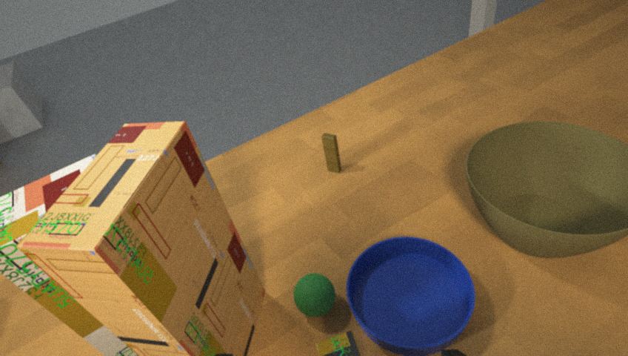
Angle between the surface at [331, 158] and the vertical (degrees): 0
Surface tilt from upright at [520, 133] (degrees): 13
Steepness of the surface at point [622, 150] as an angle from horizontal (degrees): 82
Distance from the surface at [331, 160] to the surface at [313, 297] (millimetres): 222
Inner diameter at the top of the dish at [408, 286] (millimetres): 118
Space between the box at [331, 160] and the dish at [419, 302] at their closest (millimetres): 152
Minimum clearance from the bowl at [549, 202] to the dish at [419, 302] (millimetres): 47
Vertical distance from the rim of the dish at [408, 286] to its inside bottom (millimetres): 21
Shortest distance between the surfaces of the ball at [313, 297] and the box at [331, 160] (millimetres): 184
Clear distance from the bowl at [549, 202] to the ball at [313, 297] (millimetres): 167
